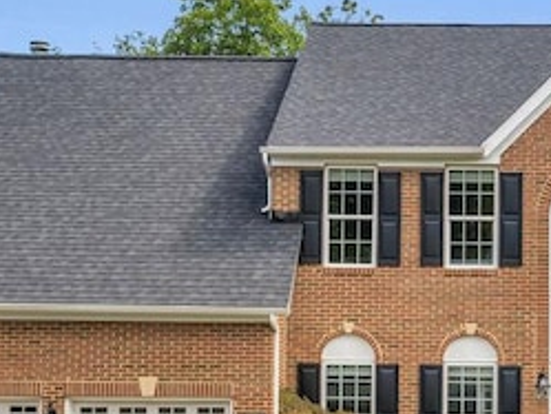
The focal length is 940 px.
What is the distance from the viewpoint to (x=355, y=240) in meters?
16.9

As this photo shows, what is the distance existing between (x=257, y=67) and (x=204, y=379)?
315 inches

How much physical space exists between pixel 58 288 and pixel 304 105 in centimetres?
568

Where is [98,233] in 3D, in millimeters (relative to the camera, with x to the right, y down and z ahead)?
(-3016, 494, 17136)

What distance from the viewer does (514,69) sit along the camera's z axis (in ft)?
62.0

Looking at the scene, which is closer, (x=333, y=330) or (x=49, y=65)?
(x=333, y=330)

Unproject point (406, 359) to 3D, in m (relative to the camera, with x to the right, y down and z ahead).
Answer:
(2.29, 2.70, 16.32)

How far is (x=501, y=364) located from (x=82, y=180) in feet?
27.8

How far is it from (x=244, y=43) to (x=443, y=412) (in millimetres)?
19786

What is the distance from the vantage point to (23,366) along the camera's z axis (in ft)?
51.7

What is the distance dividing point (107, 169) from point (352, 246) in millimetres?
4988

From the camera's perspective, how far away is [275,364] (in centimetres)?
1517

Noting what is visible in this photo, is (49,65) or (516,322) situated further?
(49,65)

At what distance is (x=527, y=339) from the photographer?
1608cm

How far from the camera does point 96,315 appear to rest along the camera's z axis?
51.0 feet

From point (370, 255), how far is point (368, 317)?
44.0 inches

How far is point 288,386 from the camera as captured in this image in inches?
649

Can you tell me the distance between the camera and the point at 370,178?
17057mm

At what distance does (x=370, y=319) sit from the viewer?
54.3 ft

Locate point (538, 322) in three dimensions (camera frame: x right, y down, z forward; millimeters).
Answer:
(4651, 2026, 16083)
